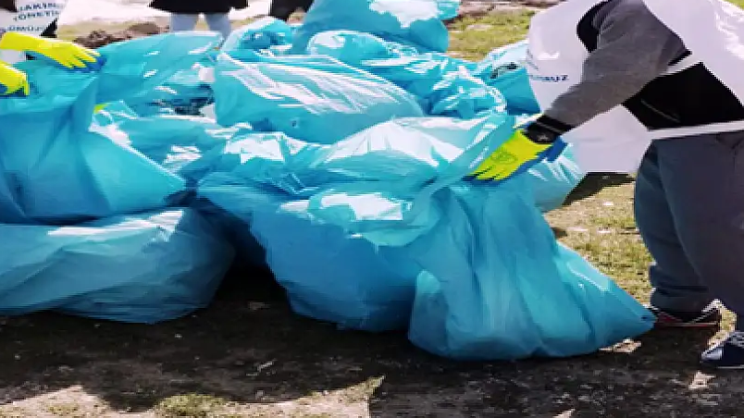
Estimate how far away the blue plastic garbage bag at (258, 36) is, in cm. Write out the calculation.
Edges: (225, 39), (295, 31)
True size ≈ 29.4 cm
Apparent size = sqrt((295 - 225)^2 + (39 - 31)^2) = 70 px
Focal length ≈ 1080 px
Depth = focal length * true size / apparent size = 1080 * 29.4 / 70 = 453.6 cm
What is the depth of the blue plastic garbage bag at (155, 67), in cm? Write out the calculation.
Edges: (98, 51), (222, 41)
True size ≈ 35.6 cm
Apparent size = sqrt((222 - 98)^2 + (51 - 41)^2) = 124 px
Depth = focal length * true size / apparent size = 1080 * 35.6 / 124 = 310.1 cm
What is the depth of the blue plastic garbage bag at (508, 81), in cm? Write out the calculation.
Edges: (502, 46), (515, 114)
True size ≈ 26.4 cm
Apparent size = sqrt((515 - 502)^2 + (114 - 46)^2) = 69 px
Depth = focal length * true size / apparent size = 1080 * 26.4 / 69 = 413.2 cm
